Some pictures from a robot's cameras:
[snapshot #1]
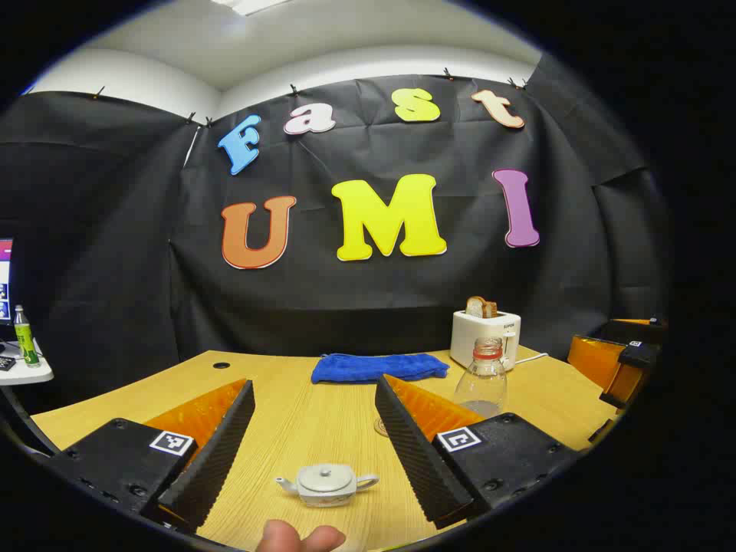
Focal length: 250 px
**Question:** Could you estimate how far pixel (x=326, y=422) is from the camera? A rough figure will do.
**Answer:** Looks like 36 cm.

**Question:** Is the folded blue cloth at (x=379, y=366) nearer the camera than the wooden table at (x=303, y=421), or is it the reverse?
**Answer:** The closer one is the wooden table.

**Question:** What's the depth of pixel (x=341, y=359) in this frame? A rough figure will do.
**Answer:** I'd estimate 64 cm.

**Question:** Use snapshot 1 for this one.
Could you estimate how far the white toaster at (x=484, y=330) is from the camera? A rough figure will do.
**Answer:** 52 cm from the camera.

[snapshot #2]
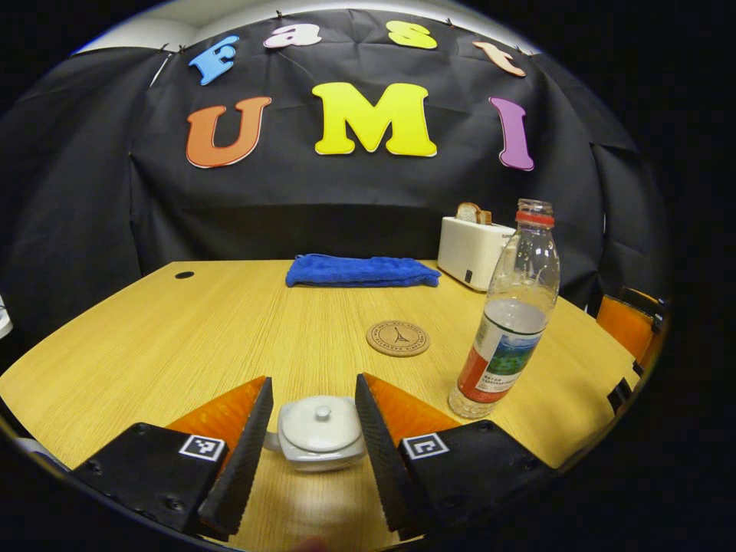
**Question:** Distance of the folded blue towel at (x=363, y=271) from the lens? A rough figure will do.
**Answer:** Its depth is about 53 cm.

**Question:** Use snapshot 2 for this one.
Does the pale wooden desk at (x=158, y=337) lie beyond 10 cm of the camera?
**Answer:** Yes.

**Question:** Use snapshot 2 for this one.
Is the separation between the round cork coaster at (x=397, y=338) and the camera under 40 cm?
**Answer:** Yes.

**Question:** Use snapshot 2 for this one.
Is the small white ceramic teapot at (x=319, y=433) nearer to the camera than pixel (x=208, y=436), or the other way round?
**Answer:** That's pixel (x=208, y=436).

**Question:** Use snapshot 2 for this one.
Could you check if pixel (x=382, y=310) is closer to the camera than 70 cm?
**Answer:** Yes.

